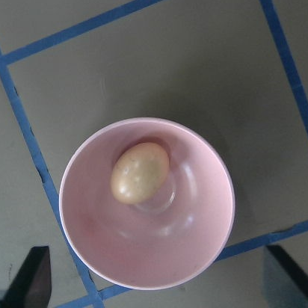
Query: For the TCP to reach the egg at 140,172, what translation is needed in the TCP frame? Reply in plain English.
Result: 0.2 cm left, 1.0 cm up and 12.5 cm forward in the hand's frame.
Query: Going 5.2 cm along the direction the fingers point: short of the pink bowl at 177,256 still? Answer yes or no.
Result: yes
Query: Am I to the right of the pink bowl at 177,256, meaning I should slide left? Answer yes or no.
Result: no
